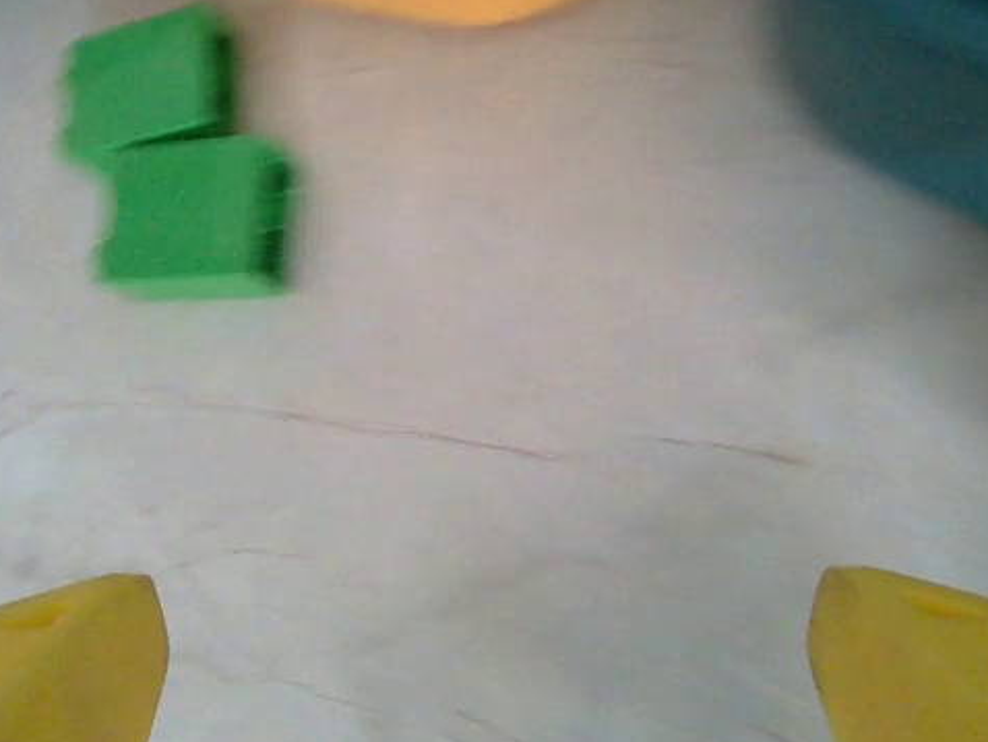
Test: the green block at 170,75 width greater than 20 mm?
yes

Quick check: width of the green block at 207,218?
Best guess: 37 mm.

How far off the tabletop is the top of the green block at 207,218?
Its top is 16 mm up.

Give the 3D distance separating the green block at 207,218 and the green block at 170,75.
Close to 38 mm.

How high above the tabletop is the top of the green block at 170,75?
Its top is 15 mm up.

